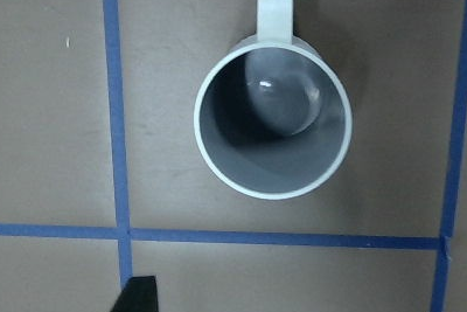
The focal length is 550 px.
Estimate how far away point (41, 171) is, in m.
0.393
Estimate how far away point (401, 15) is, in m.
0.358
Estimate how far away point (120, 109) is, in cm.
37.9
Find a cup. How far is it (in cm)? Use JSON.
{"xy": [272, 113], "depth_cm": 37.7}
